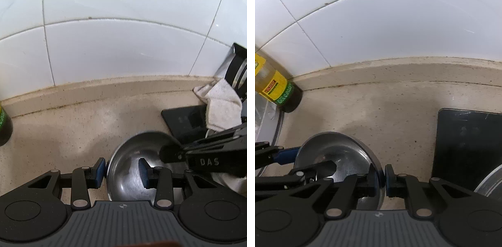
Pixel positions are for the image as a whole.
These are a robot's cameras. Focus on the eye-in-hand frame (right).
What is the distance between the camera and the white tiled wall seen at column 377, row 30?
About 196 millimetres
Taking 90 millimetres as the threshold, is the spot at pixel column 440, row 89 beyond it from the camera? Reply YES or NO.
YES
Give me the range from the camera to the white tub seen at column 268, row 120.
About 291 millimetres
Where along the depth axis is the green-and-yellow labelled bottle seen at column 262, row 79, counting from the camera?
About 242 millimetres
In terms of depth, which comes first from the camera: the spot at pixel column 486, row 89 or the spot at pixel column 489, row 146?
The spot at pixel column 489, row 146
how far apart the white tiled wall seen at column 377, row 30 and the black flat slab seen at column 474, row 143
About 207 millimetres
For the black flat slab seen at column 474, row 143 and the speckled beige counter seen at column 377, row 116, which is farther from the camera?
The speckled beige counter
I need to know: is the spot at pixel column 428, row 68 nearer the camera than the spot at pixel column 494, row 170 is? Reply YES or NO.
NO
